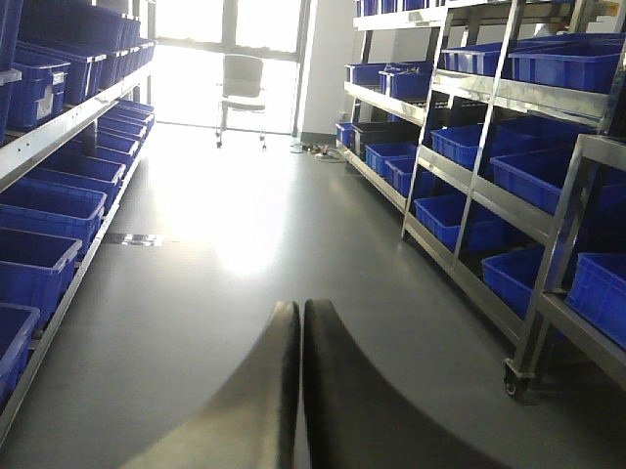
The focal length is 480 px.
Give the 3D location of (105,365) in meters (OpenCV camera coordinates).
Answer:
(-0.612, 0.474, 1.512)

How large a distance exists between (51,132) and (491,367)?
1.594 metres

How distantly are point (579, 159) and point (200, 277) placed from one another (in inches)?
59.77

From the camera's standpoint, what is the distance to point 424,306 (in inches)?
82.75

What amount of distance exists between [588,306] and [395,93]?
2101 mm

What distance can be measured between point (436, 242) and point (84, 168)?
1.769 meters

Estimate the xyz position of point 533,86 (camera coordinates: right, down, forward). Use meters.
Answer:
(0.835, -0.462, 1.753)

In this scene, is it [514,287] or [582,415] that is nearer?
[582,415]

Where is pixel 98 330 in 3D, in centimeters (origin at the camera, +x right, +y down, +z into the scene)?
(-70.6, 40.5, 168.3)

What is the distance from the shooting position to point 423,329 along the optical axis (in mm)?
1922

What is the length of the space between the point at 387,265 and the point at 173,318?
3.758ft

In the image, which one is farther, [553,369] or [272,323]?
[553,369]

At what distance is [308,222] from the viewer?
9.721ft

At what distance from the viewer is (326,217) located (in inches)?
121.87

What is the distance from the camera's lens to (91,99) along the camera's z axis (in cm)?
170.9

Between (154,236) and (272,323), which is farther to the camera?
(154,236)

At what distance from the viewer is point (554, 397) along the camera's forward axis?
1.595m

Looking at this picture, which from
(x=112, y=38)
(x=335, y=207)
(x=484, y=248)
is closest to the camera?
(x=112, y=38)

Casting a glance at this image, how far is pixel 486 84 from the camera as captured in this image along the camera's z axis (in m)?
2.080

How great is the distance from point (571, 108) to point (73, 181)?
1893 millimetres

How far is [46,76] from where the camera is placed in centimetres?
115.7

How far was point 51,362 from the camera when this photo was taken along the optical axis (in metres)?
1.495

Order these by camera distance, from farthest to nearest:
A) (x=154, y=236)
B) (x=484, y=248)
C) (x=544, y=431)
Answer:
(x=154, y=236) > (x=484, y=248) > (x=544, y=431)
